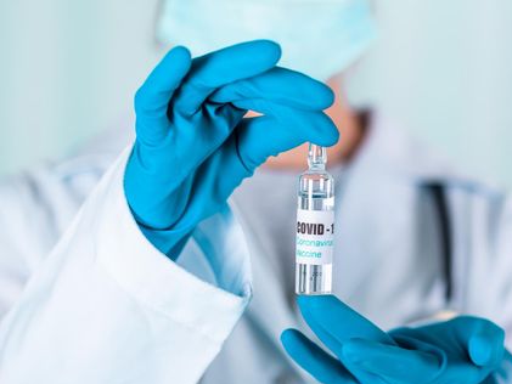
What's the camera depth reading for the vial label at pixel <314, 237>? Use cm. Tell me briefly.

Roughly 60.7 centimetres.

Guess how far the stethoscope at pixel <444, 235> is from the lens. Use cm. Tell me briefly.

Roughly 80.8 centimetres.

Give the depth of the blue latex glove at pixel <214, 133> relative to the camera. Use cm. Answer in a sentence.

The depth is 59.4 centimetres.

